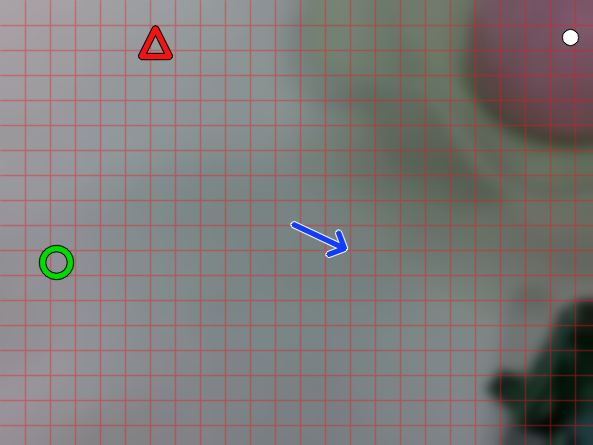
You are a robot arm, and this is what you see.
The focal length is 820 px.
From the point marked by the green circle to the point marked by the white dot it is 17 cm.
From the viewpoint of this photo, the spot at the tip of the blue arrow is 26 cm away.
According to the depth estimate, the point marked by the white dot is 25 cm from the camera.
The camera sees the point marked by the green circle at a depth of 26 cm.
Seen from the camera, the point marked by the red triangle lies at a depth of 32 cm.
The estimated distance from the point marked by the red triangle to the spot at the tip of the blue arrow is 12 cm.
